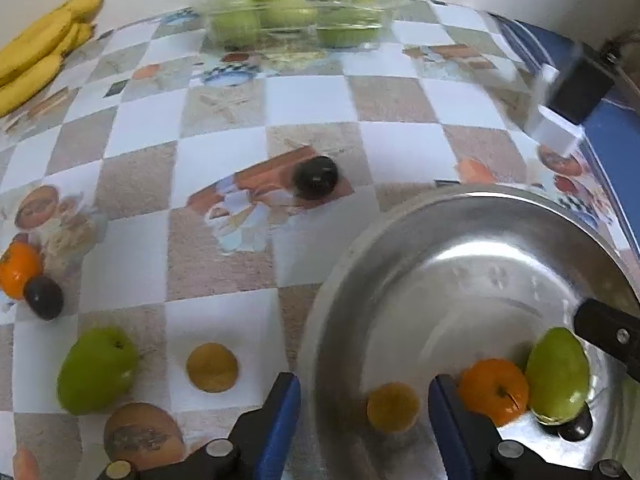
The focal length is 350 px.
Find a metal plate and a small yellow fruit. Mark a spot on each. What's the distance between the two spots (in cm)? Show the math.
Metal plate: at (461, 277), depth ≈ 20.5 cm
Small yellow fruit: at (394, 401), depth ≈ 15.8 cm
Offset across the image ≈ 7.4 cm
Depth offset = 20.5 − 15.8 = 4.7 cm
Straight-line distance = √(offset across the image² + depth offset²) = √(7.4² + 4.7²) = 8.8 cm
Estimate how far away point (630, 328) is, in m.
0.10
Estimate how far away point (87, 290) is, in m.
0.17
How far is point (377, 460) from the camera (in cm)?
16.3
